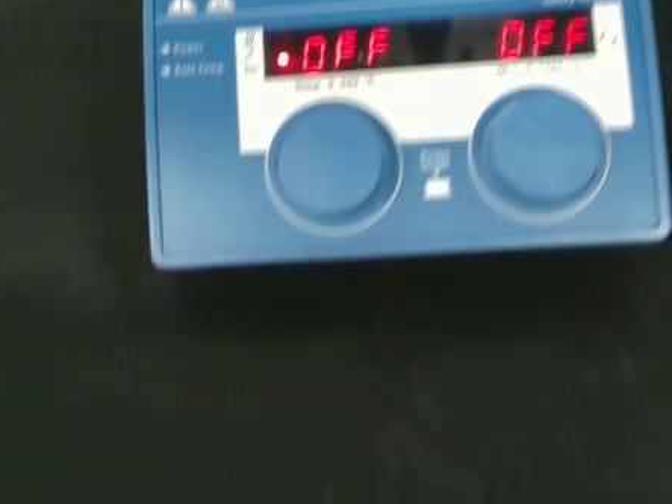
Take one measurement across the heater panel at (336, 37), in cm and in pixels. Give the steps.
Actual size ≈ 16.1 cm
Edges: (145, 48), (651, 19)
Apparent size = √((651 - 145)² + (48 - 19)²) = 507 px
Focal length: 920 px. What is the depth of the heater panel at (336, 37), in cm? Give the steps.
Distance = focal length × actual size / apparent size = 920 × 16.1 / 507 = 29.2 cm
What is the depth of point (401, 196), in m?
0.28
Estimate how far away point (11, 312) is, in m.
0.30
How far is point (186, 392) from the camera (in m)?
0.28
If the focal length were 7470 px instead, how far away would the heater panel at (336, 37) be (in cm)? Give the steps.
Distance = focal length × actual size / apparent size = 7470 × 16.1 / 507 = 237.2 cm
